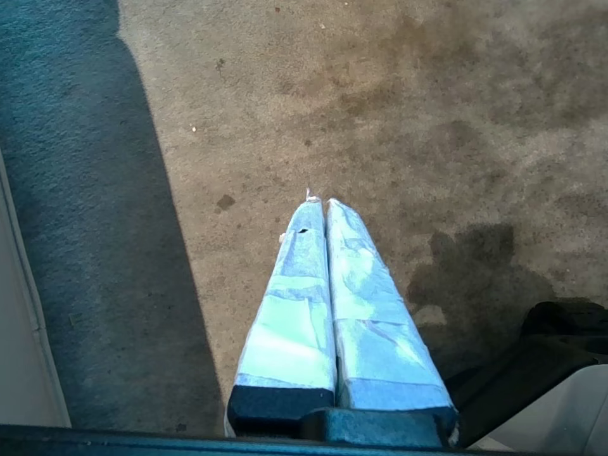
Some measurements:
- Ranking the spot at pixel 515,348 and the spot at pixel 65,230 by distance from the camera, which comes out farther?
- the spot at pixel 65,230
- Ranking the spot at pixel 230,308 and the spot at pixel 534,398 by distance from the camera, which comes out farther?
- the spot at pixel 230,308
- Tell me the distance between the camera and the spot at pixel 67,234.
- 566 millimeters
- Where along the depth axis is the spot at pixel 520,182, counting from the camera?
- 570 millimeters
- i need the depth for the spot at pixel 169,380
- 576 millimeters
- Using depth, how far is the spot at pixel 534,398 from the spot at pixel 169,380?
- 457 millimeters
